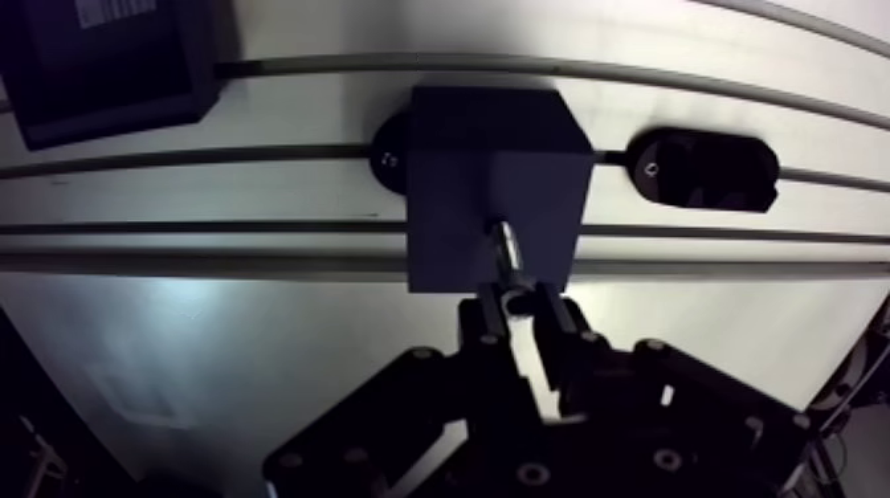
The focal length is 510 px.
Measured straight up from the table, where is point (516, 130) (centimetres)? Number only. 5.0
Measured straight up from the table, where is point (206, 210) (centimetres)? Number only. 0.0
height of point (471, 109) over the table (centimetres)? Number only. 3.0
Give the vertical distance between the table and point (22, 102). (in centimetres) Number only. 3.0
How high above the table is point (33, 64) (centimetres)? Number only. 1.6
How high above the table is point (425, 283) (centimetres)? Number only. 6.7
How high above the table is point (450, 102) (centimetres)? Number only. 2.1
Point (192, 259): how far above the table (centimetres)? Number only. 0.0
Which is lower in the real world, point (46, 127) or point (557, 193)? point (46, 127)
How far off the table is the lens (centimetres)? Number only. 24.5
